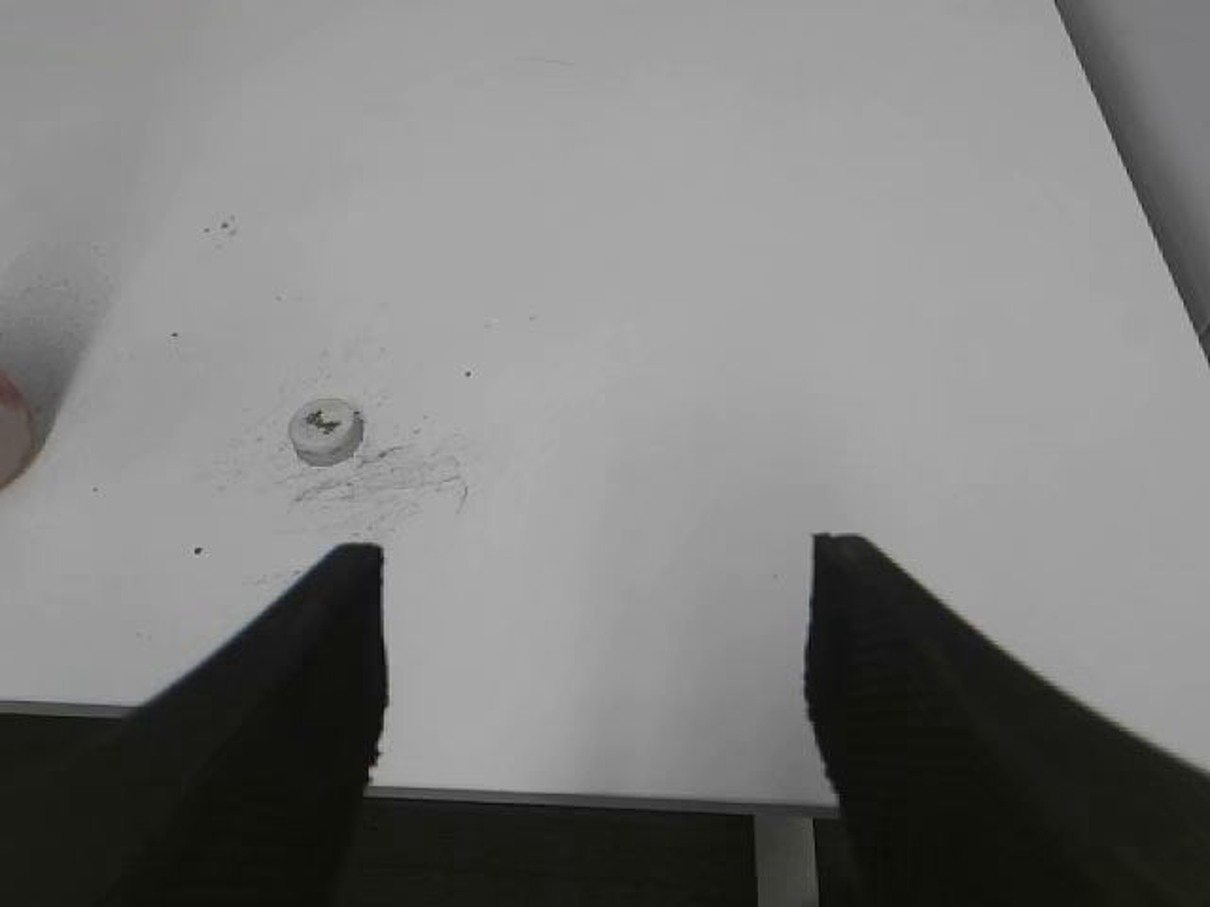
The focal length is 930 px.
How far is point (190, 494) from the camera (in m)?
0.391
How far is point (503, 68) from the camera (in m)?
0.571
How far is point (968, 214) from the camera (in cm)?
49.2
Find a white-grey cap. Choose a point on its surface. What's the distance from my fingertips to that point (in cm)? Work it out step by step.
Where the fingertips would meet: pixel (600, 612), depth ≈ 12.1 cm
White-grey cap: pixel (326, 429), depth ≈ 39.9 cm
Ahead = object depth - fingertip depth = 39.9 - 12.1 = 27.8 cm
Right of the fingertips ≈ -12.0 cm
Down from the fingertips ≈ -2.1 cm
Total distance = sqrt(ahead^2 + right^2 + down^2) = sqrt(27.8^2 + (-12.0)^2 + (-2.1)^2) = 30.4 cm
